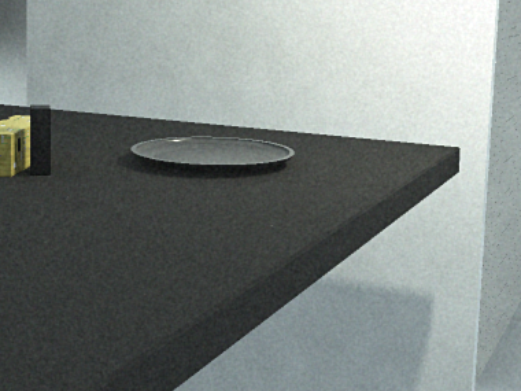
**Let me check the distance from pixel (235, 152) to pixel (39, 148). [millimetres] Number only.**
214

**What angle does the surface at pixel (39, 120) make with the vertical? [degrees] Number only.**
0

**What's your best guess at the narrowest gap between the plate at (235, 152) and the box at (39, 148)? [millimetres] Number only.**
80

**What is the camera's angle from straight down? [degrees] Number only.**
78

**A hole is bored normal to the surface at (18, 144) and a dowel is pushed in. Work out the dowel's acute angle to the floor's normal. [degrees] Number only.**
90

